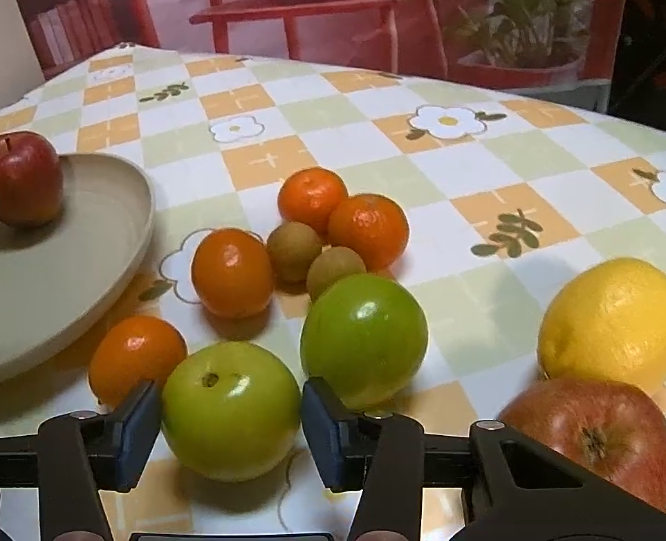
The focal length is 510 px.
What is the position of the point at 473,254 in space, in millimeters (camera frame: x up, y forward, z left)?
(8, 256, -72)

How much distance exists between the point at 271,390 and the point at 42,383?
13.7 cm

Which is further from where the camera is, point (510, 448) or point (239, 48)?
point (239, 48)

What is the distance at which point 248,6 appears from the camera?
79.9 centimetres

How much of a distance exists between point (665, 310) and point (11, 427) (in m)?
0.266

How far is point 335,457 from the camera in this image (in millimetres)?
104

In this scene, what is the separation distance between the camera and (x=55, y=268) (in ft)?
0.849

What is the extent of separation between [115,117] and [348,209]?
0.283 m

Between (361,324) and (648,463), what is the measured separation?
10.3 centimetres

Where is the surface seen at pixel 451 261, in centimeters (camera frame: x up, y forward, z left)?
(0.5, 25.4, -5.9)

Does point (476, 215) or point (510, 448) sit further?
point (476, 215)

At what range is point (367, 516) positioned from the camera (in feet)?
0.212

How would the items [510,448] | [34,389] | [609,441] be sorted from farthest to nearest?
[34,389]
[609,441]
[510,448]

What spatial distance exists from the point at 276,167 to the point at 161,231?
87 millimetres

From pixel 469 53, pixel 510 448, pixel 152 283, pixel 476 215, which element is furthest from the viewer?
pixel 469 53

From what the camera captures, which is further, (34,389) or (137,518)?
(34,389)

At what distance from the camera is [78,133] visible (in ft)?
1.310

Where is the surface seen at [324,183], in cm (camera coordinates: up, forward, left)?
(4.4, 26.2, 0.4)

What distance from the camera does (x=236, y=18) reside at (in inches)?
31.77

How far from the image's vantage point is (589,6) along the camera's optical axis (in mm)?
949

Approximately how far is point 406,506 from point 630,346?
0.408ft

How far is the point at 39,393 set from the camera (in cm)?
20.3

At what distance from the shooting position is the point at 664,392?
7.31 inches
